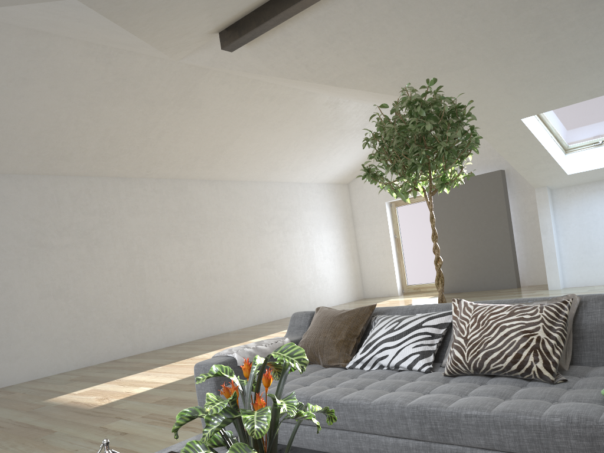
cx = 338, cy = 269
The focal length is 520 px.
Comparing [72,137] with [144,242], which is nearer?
[72,137]

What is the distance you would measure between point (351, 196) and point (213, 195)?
3.99 meters

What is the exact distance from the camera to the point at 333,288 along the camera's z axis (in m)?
11.8

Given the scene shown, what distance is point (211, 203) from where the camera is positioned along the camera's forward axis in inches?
372

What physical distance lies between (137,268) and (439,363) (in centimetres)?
670

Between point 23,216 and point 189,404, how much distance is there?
14.7ft

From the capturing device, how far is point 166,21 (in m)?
4.43

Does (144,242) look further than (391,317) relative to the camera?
Yes

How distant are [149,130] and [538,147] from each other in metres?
5.55

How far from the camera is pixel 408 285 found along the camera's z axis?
39.3 ft

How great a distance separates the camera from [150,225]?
8497 mm

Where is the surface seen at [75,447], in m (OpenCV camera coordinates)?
(-1.79, 1.20, 3.55)

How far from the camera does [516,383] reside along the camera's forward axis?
213 centimetres

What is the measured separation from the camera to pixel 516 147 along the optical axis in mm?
7530

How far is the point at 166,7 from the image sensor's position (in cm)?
403

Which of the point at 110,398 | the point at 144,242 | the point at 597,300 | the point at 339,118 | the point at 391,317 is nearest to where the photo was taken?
the point at 597,300

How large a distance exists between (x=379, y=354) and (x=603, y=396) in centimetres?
114

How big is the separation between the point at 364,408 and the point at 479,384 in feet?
1.62

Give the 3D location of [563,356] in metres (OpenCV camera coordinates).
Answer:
(0.95, 0.37, 2.21)

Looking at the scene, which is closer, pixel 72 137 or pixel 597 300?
pixel 597 300

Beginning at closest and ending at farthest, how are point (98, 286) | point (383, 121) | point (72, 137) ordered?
point (383, 121) < point (72, 137) < point (98, 286)

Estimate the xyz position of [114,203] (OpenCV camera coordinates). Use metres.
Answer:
(-3.45, -1.02, 8.07)

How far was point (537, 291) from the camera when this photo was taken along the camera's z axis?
890 centimetres
